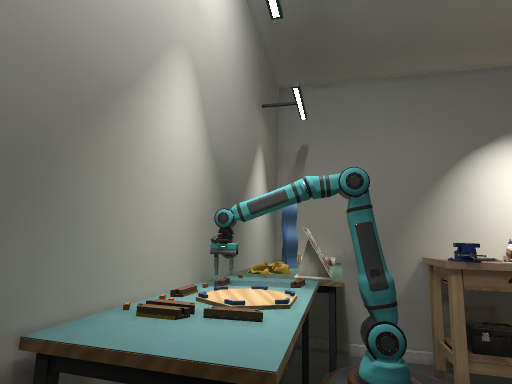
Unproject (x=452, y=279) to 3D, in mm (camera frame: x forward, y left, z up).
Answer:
(2099, -1351, -601)

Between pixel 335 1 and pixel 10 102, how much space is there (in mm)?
2129

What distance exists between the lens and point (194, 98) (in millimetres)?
1301

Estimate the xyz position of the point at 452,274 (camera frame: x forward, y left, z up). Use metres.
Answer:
(2.103, -1.354, -0.568)

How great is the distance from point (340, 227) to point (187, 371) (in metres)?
2.591

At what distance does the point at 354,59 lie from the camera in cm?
272.1

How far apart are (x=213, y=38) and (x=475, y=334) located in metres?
2.552

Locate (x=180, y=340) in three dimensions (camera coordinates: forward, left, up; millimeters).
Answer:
(563, 139, -274)

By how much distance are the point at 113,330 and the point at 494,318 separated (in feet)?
9.859

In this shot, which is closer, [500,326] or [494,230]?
[500,326]

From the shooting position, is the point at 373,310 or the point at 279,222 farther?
the point at 279,222

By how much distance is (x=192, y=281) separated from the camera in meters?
1.261

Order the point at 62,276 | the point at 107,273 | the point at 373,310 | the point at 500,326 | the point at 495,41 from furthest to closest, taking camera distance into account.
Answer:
the point at 495,41 → the point at 500,326 → the point at 373,310 → the point at 107,273 → the point at 62,276

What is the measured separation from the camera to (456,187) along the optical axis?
2.704 metres

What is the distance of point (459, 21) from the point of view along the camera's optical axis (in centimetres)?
222.4

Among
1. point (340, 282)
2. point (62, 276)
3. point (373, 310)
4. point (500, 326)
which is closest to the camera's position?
point (62, 276)

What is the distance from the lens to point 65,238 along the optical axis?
26.50 inches

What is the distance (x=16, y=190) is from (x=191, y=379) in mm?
466

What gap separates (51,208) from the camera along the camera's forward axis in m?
0.641

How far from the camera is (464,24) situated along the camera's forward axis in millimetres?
2253

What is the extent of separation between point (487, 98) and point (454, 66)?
1.348 ft

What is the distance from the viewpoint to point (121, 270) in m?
0.847
